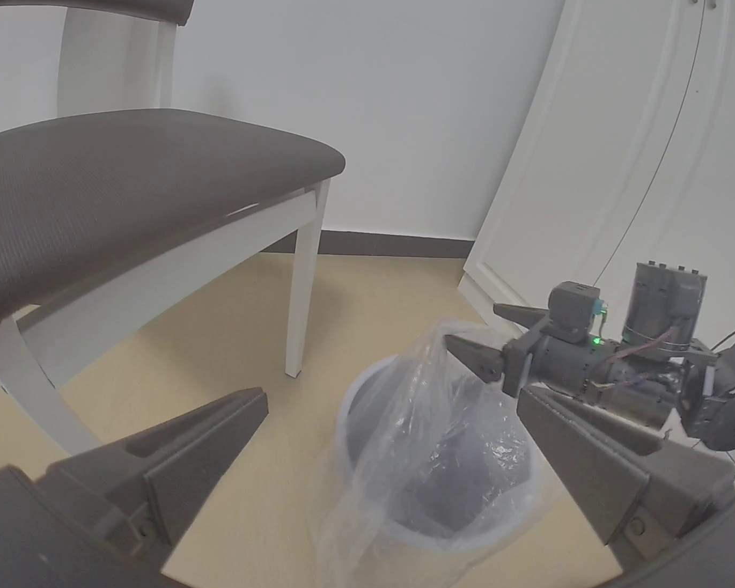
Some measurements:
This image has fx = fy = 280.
Would you say the spot at x=245, y=426 is behind the spot at x=228, y=314, depth-wise, from the camera's view?
(A) Yes
(B) No
B
From this vantage point, how far off is the spot at x=316, y=79?
(A) 58.6 centimetres
(B) 34.8 centimetres
A
In terms of distance to the camera, which is greater: the spot at x=186, y=346 or the spot at x=324, y=126?
(A) the spot at x=186, y=346
(B) the spot at x=324, y=126
B
How much distance separates the camera from the spot at x=220, y=341?
(A) 57.3 centimetres
(B) 104.7 centimetres
A
Estimate how far from the lens the spot at x=519, y=151 is.
(A) 245.8 centimetres
(B) 64.8 centimetres
(C) 101.0 centimetres
(D) 157.6 centimetres
B
